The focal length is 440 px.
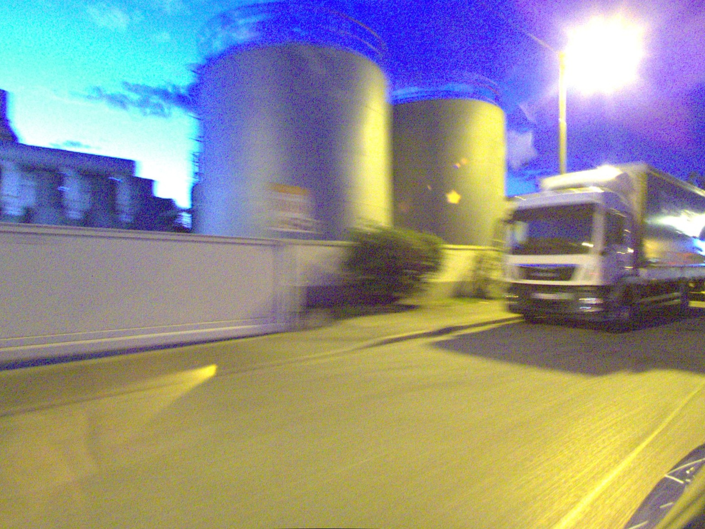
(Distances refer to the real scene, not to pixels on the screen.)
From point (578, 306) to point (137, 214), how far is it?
21730 mm

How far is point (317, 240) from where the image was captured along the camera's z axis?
1129 centimetres

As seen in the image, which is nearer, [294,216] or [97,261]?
[97,261]

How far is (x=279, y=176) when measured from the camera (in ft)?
42.0

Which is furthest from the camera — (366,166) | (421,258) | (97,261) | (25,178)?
(25,178)

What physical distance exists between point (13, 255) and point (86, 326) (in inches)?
56.3

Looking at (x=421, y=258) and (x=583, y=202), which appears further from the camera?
(x=421, y=258)

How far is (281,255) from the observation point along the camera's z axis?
928 centimetres

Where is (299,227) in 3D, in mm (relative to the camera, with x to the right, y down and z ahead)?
(-1347, -911, 11019)

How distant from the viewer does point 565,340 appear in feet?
28.3

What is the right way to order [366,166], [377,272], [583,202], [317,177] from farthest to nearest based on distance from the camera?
[366,166]
[317,177]
[377,272]
[583,202]

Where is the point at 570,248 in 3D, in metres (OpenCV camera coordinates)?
(4.72, -0.33, 9.80)

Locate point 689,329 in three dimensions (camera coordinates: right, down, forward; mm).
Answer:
(7438, 1394, 10170)

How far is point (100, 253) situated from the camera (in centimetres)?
682

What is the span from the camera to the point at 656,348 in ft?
26.1

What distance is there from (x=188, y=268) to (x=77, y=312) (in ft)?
6.29

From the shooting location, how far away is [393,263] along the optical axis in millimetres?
11198

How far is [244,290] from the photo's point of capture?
869cm

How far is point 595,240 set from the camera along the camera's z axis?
958cm

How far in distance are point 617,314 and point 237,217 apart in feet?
33.0

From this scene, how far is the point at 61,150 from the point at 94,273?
17.5 meters

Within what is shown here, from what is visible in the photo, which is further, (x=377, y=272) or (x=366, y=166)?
(x=366, y=166)

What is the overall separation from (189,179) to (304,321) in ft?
32.9
